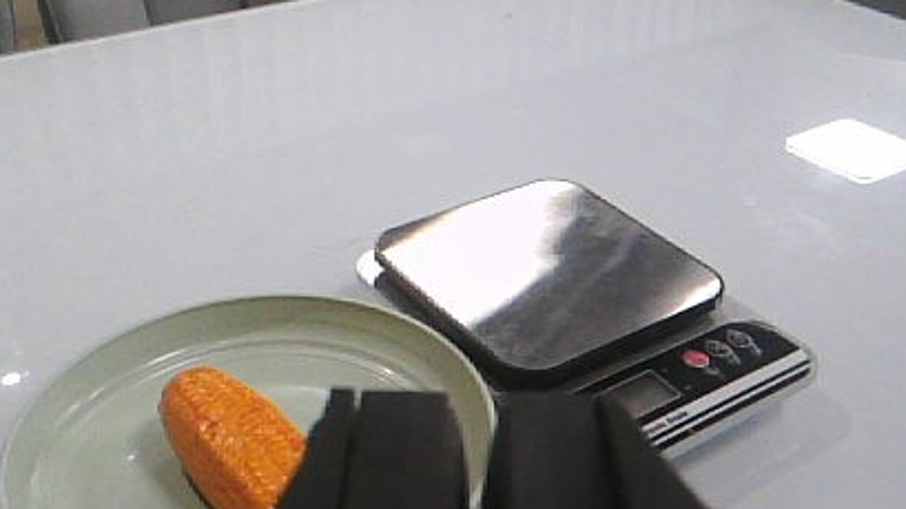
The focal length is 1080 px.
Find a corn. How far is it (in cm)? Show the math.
Location: (238, 445)
Opposite edges: (191, 477), (270, 399)
Apparent span = √((270 - 191)² + (477 - 399)²) = 111 px
Actual span ≈ 4.1 cm
Depth = focal length · actual span / apparent span = 1080 · 4.1 / 111 = 39.9 cm
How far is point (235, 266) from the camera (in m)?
0.609
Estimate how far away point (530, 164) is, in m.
0.726
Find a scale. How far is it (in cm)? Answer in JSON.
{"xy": [548, 284], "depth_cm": 53.0}
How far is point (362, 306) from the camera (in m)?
0.522
